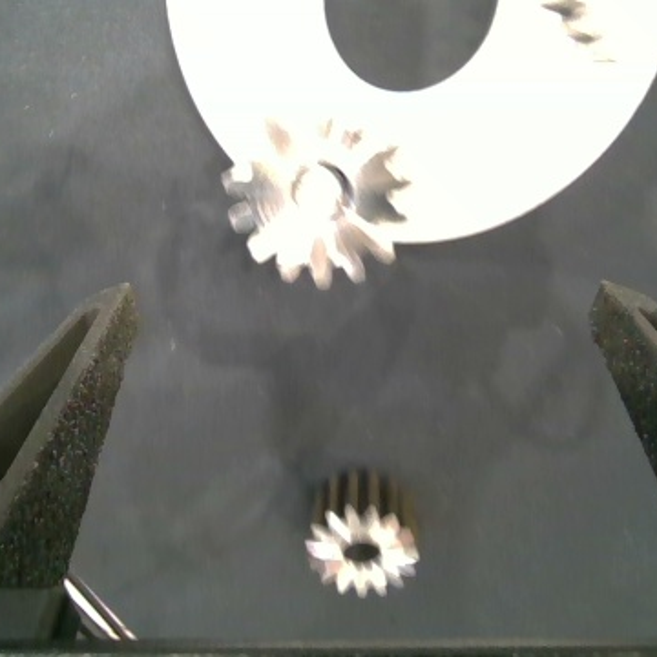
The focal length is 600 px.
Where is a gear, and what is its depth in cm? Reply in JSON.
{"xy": [314, 188], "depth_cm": 16.1}
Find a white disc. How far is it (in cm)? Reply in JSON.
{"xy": [497, 134], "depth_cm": 17.7}
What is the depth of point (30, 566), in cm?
7.7
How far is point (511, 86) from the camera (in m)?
0.171
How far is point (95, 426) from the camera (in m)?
0.102
